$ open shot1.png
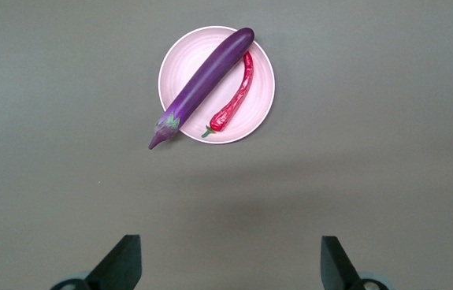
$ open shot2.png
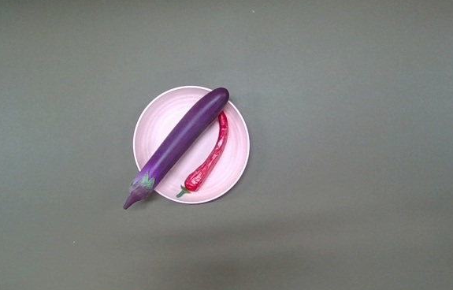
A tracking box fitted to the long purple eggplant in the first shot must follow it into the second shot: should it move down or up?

down

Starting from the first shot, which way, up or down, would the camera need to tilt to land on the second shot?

up

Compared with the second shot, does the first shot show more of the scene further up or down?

down

